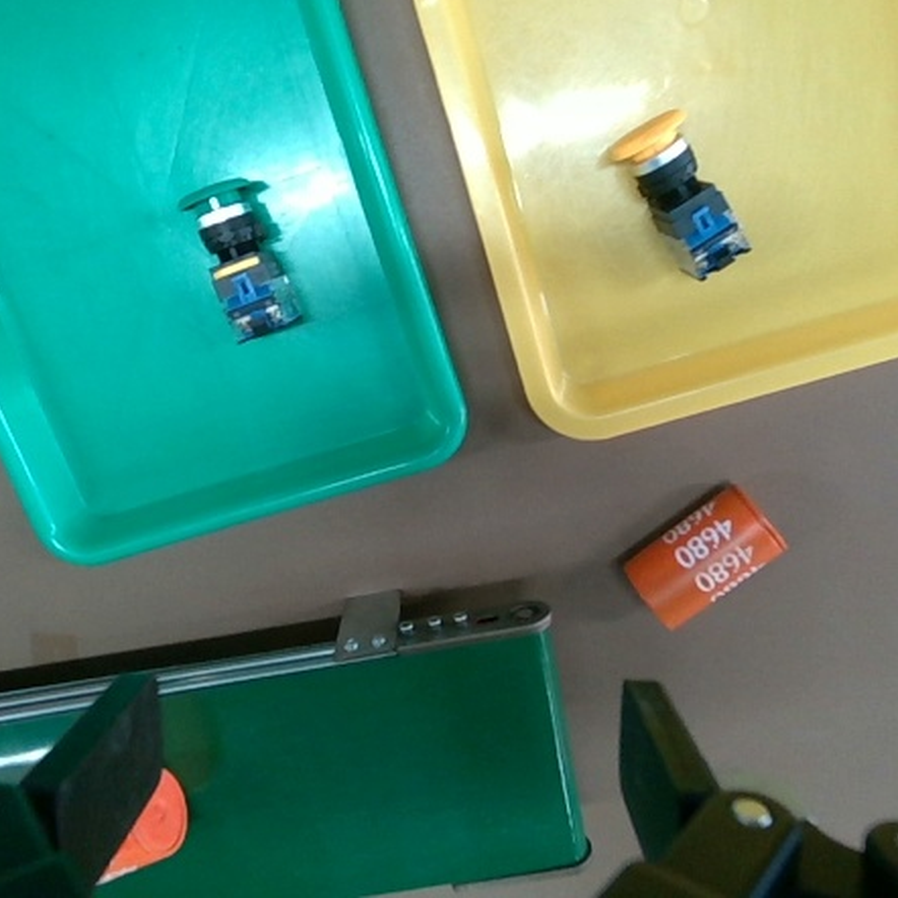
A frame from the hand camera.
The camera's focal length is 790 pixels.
In the photo, is the green tray near <35, 80> further right or further left than the yellow tray near <836, 59>?
Answer:
left
Is the gripper's fingertip position past the yellow tray near <836, 59> after moving 500 mm forward?
Answer:
Yes
Should the gripper go down or up in the frame to narrow its gap to the yellow tray near <836, 59>?
Answer:
up
